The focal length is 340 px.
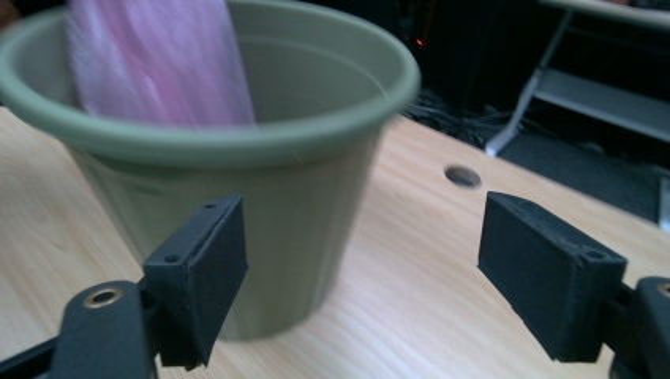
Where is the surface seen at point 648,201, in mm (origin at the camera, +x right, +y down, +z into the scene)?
(1406, 54, 1526)

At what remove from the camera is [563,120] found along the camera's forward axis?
6.129 feet

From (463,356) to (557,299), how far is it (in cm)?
23.6

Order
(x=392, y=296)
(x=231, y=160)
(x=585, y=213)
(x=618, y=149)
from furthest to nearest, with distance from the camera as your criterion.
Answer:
(x=618, y=149) > (x=585, y=213) > (x=392, y=296) > (x=231, y=160)

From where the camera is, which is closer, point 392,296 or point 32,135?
point 392,296

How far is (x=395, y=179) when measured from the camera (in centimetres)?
43.9

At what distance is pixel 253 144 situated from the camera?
0.124 metres

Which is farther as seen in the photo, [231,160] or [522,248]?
[231,160]

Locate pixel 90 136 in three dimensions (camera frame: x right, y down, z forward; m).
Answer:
(-0.086, -0.019, 0.121)

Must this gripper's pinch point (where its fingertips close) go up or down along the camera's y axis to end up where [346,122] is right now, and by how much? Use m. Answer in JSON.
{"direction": "up", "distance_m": 0.034}

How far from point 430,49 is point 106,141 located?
2040 mm

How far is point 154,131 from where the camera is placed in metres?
0.123

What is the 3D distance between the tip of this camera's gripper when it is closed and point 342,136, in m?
0.039

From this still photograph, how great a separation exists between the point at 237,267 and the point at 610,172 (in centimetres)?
210.7

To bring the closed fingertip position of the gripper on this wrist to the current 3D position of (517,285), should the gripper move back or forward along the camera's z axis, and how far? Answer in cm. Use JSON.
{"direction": "back", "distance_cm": 3.1}

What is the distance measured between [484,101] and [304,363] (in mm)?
1913

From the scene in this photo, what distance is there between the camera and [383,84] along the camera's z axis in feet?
0.779

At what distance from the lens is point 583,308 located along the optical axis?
0.065 metres

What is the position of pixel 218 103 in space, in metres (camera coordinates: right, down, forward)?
(-0.072, -0.053, 0.213)

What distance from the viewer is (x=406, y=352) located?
10.56 inches

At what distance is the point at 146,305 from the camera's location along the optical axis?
6.3 centimetres

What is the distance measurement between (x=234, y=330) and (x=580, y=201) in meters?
0.446

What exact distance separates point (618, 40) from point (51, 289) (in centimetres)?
207.8

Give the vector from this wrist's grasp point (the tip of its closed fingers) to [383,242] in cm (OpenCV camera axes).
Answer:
(4.1, 4.8, 24.1)

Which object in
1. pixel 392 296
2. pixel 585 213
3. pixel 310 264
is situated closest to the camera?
pixel 310 264

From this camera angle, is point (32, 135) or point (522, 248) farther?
point (32, 135)

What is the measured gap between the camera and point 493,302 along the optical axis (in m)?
0.311
